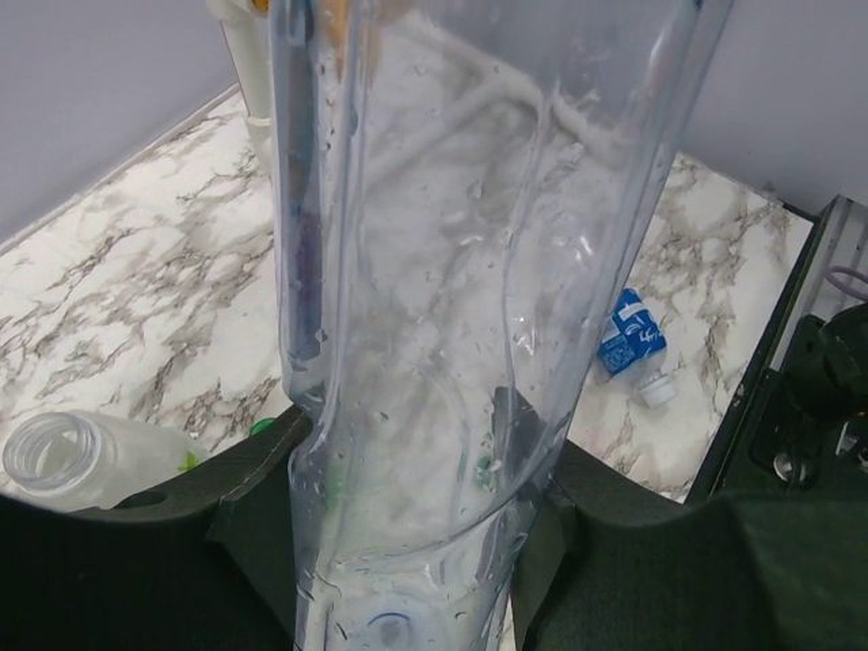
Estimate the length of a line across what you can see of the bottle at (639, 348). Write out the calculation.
Physical span ≈ 6.1 cm
Endpoints: (606, 369), (662, 335)
Apparent span = √((662 - 606)² + (369 - 335)²) = 66 px
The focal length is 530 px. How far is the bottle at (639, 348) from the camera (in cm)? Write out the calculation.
Distance from the camera = focal length · physical span / apparent span = 530 · 6.1 / 66 = 49.0 cm
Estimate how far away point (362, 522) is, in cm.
10.1
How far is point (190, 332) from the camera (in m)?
0.532
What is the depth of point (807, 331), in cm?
57.7
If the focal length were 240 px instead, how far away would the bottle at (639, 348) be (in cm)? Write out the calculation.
Distance from the camera = focal length · physical span / apparent span = 240 · 6.1 / 66 = 22.2 cm
